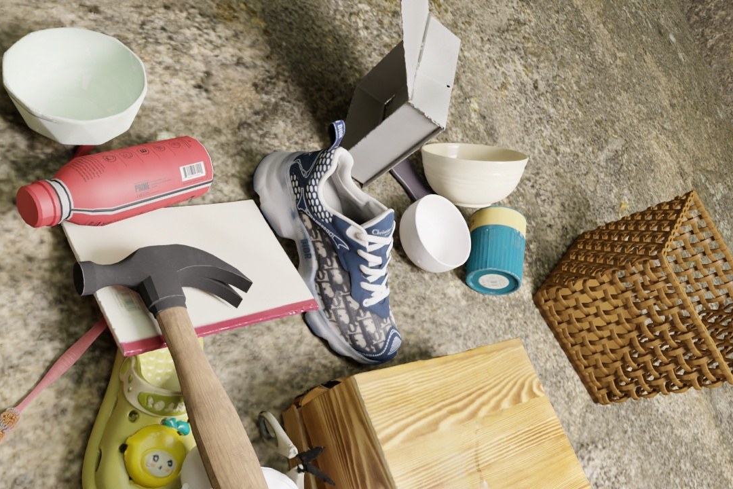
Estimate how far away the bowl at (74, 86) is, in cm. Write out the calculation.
Opposite edges: (2, 82), (147, 82)
Actual span across the view ≈ 13.1 cm
Apparent span = 147 - 2 = 145 px
Focal length ≈ 620 px
Distance = focal length × actual span / apparent span = 620 × 13.1 / 145 = 56.0 cm
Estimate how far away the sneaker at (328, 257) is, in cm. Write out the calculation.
Opposite edges: (304, 151), (387, 361)
Actual span across the view ≈ 24.7 cm
Apparent span = √((387 - 304)² + (361 - 151)²) = 226 px
Distance = focal length × actual span / apparent span = 620 × 24.7 / 226 = 67.8 cm
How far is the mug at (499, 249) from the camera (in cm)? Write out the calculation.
Opposite edges: (499, 205), (492, 294)
Actual span across the view ≈ 13.1 cm
Apparent span = √((499 - 492)² + (294 - 205)²) = 89 px
Distance = focal length × actual span / apparent span = 620 × 13.1 / 89 = 91.3 cm
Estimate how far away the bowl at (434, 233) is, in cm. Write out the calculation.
Opposite edges: (434, 194), (434, 272)
Actual span across the view ≈ 10.6 cm
Apparent span = 272 - 194 = 78 px
Distance = focal length × actual span / apparent span = 620 × 10.6 / 78 = 84.3 cm
